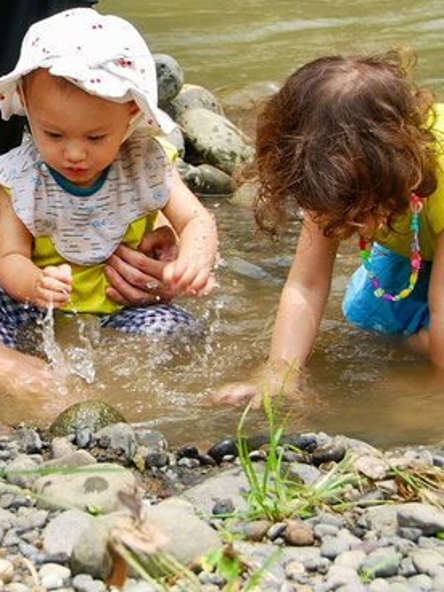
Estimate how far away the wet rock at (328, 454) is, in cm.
332.4
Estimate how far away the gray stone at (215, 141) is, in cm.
531.6
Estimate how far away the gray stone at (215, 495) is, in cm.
311.1
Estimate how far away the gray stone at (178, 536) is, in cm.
279.9
